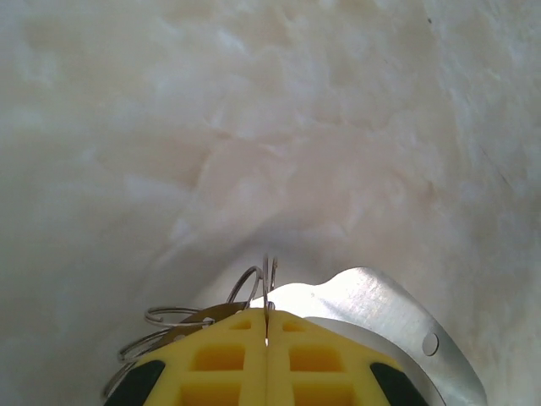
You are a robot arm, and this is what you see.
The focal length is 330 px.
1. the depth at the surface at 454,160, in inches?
8.5in.
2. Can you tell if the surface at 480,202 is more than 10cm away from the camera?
Yes
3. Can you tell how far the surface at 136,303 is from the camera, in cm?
Maybe 11.8cm.
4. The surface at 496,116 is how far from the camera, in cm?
I'd estimate 25.1cm.
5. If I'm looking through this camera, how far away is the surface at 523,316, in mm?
The camera is 206mm from the surface at 523,316.
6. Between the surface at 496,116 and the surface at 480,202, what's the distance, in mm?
Estimated: 83mm.
